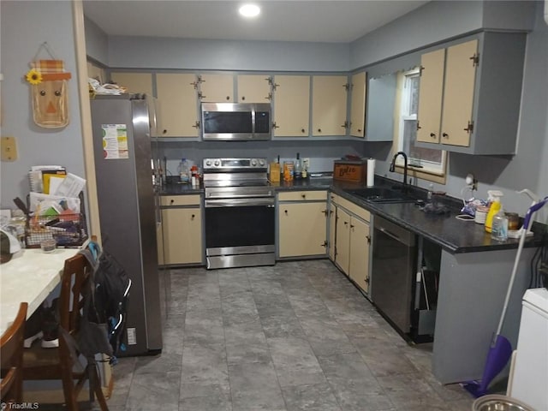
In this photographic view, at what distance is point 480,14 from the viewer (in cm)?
258

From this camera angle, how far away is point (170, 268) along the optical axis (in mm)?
4508

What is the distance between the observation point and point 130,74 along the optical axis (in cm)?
443

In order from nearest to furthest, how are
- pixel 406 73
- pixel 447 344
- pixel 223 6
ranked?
pixel 447 344 → pixel 223 6 → pixel 406 73

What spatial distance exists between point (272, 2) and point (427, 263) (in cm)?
222

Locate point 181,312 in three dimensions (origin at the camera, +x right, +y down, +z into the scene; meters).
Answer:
(-0.77, 0.90, 3.50)

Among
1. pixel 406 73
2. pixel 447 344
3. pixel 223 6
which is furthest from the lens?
pixel 406 73

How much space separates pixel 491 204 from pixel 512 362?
97 centimetres

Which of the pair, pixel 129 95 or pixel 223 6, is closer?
pixel 129 95

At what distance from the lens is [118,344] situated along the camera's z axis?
2084 mm

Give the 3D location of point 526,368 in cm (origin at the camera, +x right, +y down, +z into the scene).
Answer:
(133, 86, 220)

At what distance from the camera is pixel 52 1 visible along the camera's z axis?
6.69 ft

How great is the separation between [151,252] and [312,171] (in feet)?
9.47

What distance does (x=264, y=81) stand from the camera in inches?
184

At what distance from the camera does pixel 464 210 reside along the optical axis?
3.12 metres

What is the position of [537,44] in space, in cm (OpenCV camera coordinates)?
(166, -101, 263)

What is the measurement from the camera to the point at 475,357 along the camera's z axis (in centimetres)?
257

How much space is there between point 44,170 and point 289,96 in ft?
10.3

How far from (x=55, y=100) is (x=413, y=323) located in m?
2.67

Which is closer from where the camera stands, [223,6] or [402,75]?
[223,6]

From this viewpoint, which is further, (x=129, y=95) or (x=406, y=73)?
(x=406, y=73)

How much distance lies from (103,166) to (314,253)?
109 inches

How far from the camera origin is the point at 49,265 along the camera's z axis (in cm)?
185
